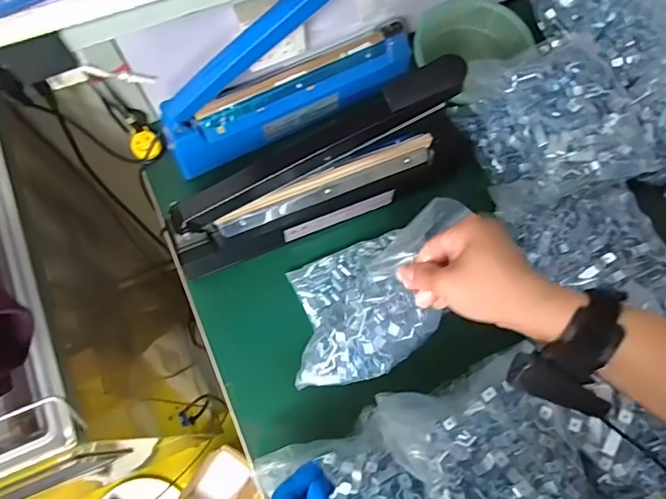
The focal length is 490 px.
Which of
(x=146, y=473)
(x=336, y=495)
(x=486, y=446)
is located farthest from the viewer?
(x=146, y=473)

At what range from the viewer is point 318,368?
0.54 m

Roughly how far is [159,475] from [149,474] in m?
0.03

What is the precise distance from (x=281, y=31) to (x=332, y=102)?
16.0cm

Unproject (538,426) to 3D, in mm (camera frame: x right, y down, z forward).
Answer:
(202, 174, 467)

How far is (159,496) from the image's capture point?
128.4cm

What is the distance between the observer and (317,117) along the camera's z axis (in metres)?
0.78

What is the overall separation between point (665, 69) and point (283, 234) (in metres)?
0.62

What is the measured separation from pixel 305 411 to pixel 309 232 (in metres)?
0.26

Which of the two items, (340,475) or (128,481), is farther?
(128,481)

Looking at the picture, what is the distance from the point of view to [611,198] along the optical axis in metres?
0.62

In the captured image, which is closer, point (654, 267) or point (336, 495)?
point (336, 495)

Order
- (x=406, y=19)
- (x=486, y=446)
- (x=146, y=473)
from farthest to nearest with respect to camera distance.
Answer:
(x=146, y=473) > (x=406, y=19) > (x=486, y=446)

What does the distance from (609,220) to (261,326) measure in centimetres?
52.1

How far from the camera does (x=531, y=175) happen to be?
2.148ft

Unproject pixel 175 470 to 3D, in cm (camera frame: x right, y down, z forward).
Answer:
(-42.1, 59.2, 129.5)

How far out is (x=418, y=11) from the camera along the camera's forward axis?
0.81 m

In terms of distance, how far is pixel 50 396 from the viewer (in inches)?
20.40

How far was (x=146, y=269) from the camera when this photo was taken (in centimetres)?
123.2

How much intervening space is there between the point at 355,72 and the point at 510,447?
569 millimetres

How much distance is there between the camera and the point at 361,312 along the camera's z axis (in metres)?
0.52

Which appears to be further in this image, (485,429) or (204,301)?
(204,301)

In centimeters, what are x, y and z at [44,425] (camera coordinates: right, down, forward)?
(-30.5, 18.7, 51.8)
